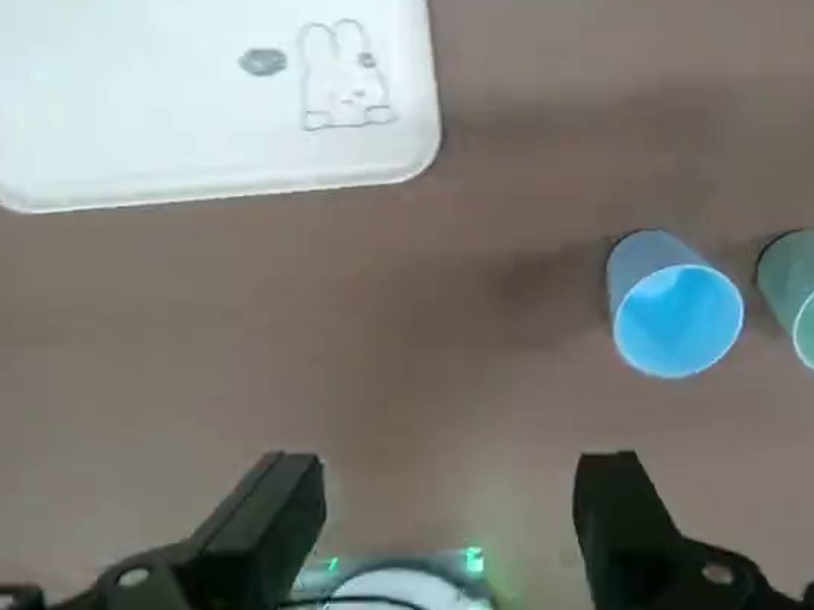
Any idea how wide the small grey rabbit drawing is? -> Just about 4.8 cm.
Say the depth of the small grey rabbit drawing. -> Somewhere near 36.3 cm.
